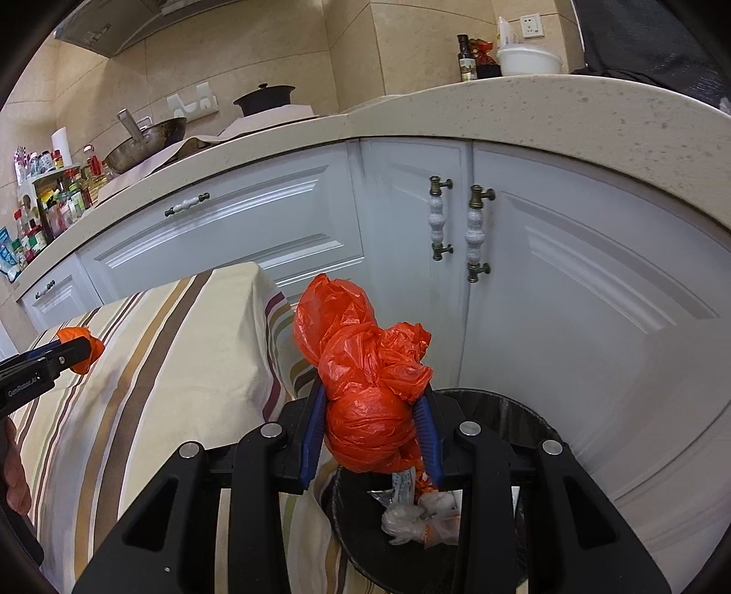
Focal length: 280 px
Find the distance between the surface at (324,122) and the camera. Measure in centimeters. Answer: Roughly 51.2 centimetres.
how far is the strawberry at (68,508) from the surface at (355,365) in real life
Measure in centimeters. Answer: I can't tell, because I don't see any strawberry.
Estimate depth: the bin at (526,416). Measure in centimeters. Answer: Roughly 29.0 centimetres.
